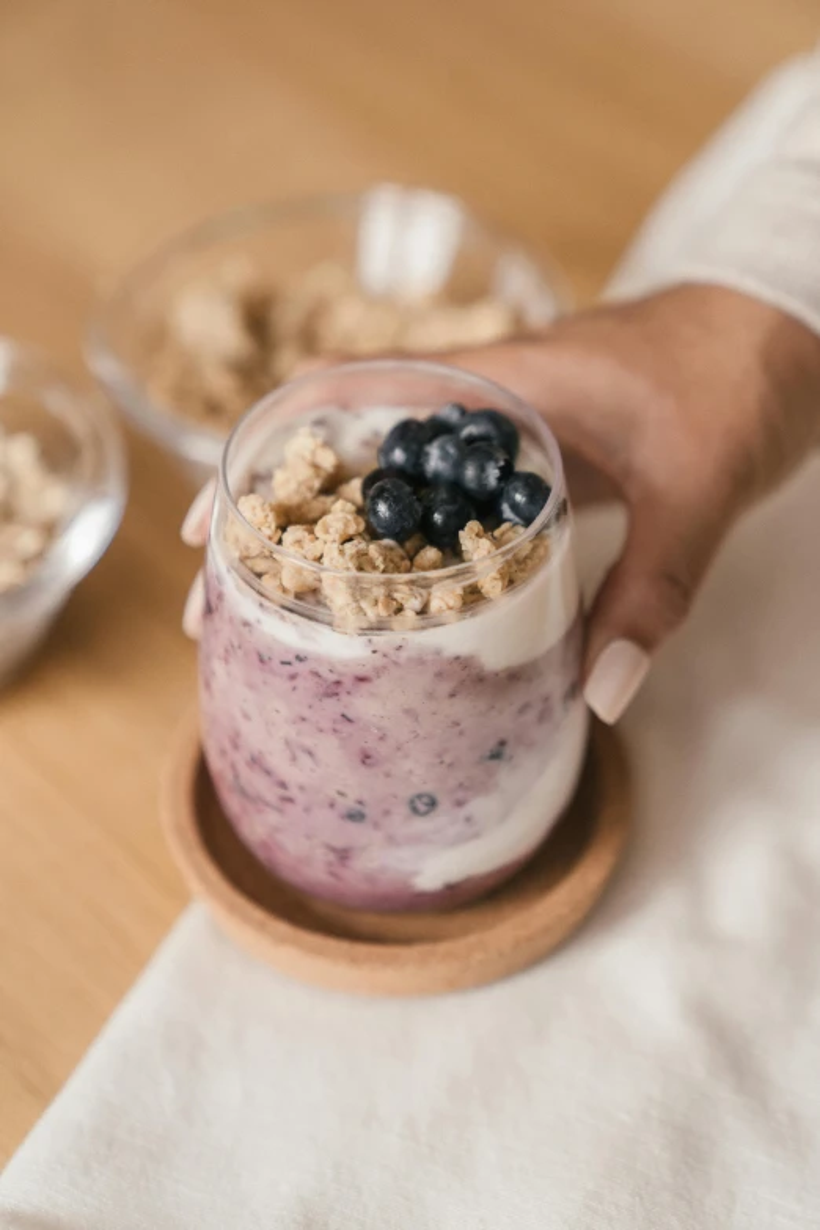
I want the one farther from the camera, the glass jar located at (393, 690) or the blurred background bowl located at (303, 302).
That's the blurred background bowl.

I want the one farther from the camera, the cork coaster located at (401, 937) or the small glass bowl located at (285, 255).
That's the small glass bowl.

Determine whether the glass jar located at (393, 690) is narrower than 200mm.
yes

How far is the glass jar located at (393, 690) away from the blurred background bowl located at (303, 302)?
About 22.4cm, straight-line.

